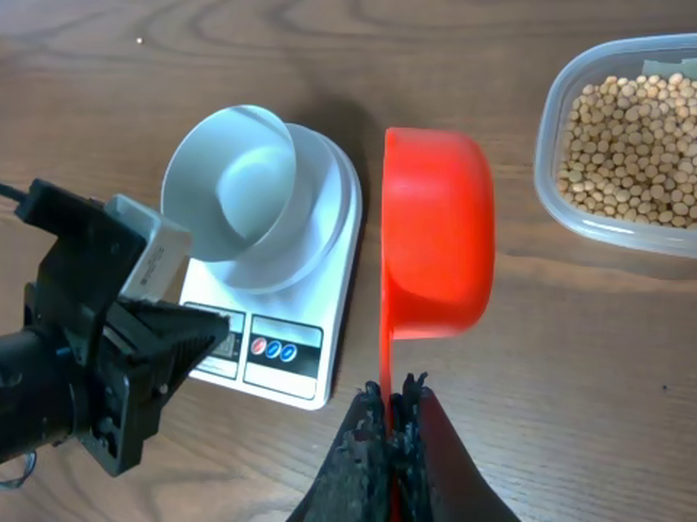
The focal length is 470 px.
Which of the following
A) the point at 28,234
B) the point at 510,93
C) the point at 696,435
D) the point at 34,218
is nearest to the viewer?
the point at 34,218

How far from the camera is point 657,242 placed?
0.749ft

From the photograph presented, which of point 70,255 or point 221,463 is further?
point 221,463

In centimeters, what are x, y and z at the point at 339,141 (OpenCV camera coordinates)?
(-0.7, -10.4, 41.2)

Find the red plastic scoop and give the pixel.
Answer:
(439, 234)

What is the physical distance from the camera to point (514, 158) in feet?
1.120

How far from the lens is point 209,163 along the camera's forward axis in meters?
0.387

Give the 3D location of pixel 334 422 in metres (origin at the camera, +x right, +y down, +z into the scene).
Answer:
(-0.010, 0.122, 0.357)

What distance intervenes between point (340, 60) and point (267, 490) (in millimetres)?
372

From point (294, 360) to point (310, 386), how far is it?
2.4cm

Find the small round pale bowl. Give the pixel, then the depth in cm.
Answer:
[243, 186], 39.4 cm

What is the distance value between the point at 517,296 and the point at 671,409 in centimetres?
11.2

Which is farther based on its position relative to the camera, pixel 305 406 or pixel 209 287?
pixel 209 287

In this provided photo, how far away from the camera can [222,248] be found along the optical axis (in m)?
0.372

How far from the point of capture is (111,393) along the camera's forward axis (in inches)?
9.16

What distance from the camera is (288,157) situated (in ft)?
1.229

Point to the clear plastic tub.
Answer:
(555, 116)

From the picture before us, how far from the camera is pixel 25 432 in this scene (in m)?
0.214

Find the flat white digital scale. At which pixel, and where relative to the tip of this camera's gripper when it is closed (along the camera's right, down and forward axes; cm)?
(330,276), offset (-1.9, -2.3, 26.5)

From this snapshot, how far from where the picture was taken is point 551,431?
0.292 m

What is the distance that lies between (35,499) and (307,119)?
1.467 feet
